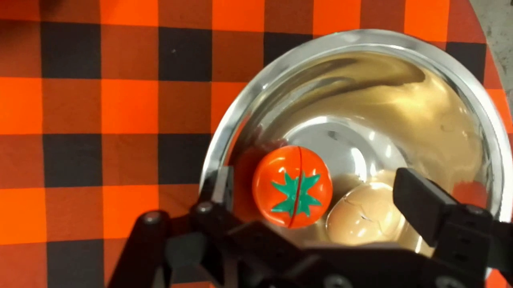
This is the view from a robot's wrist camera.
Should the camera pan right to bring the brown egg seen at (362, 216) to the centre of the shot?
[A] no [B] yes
B
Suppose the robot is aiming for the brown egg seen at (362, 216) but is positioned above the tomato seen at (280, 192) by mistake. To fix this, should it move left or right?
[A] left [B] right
B
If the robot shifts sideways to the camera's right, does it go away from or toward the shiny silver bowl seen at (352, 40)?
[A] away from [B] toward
B
